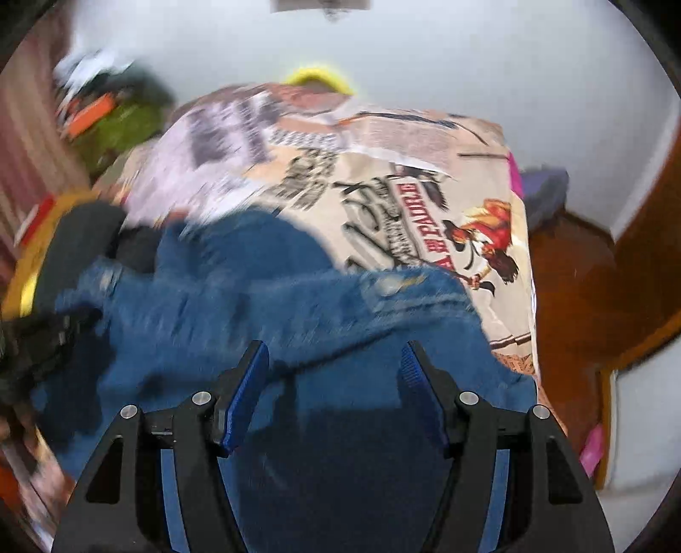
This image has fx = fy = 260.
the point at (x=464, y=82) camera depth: 0.79 m
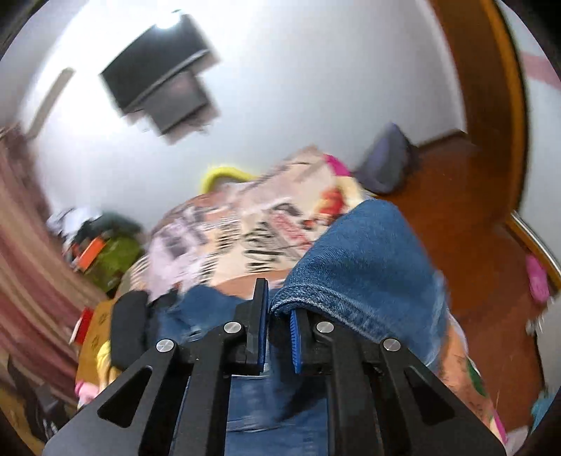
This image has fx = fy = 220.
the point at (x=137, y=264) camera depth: 1.12 m
